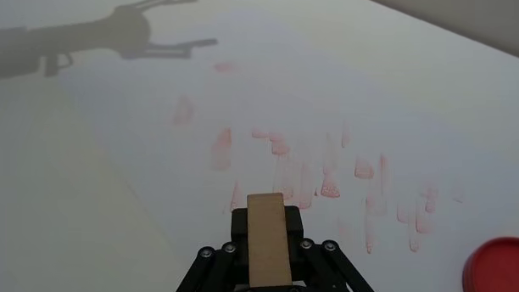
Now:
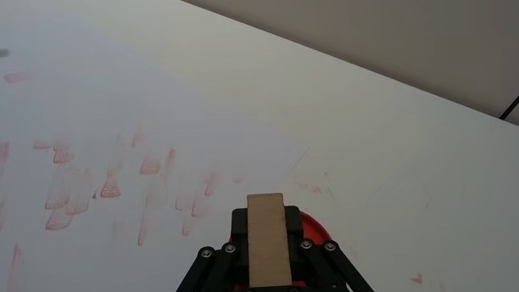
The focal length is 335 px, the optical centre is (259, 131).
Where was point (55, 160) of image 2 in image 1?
[273, 151]
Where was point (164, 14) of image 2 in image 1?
[347, 11]
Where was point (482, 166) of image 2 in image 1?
out of view
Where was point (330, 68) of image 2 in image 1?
out of view
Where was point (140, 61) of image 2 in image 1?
[334, 59]
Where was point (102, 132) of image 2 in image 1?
[311, 129]
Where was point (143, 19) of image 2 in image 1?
[328, 16]
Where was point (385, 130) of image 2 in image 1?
out of view
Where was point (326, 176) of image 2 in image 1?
out of view
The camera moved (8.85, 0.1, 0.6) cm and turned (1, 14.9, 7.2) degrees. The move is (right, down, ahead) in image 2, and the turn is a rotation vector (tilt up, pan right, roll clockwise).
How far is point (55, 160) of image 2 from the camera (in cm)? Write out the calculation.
In image 1: (273, 151)
Lens distortion: small
Without the rotation = (273, 151) rotated by (-1, -14.9, -7.2) degrees = (188, 161)
Parallax in x = 188 − 55 = 133 px
Pixels from centre = 188 − 259 = -71 px
Depth = (focal length × move right − pixels from centre × move ahead) / parallax = (335 × 8.85 − (-71) × 0.6) / 133 = (2964.75 − (-42.6)) / 133 = 3007.35 / 133 = 22.6 cm
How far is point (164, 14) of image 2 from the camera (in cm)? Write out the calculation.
In image 1: (347, 11)
Lens distortion: small
Without the rotation = (347, 11) rotated by (-1, -14.9, -7.2) degrees = (243, 16)
Parallax in x = 243 − 164 = 79 px
Pixels from centre = 243 − 259 = -16 px
Depth = (focal length × move right − pixels from centre × move ahead) / parallax = (335 × 8.85 − (-16) × 0.6) / 79 = (2964.75 − (-9.6)) / 79 = 2974.35 / 79 = 37.6 cm
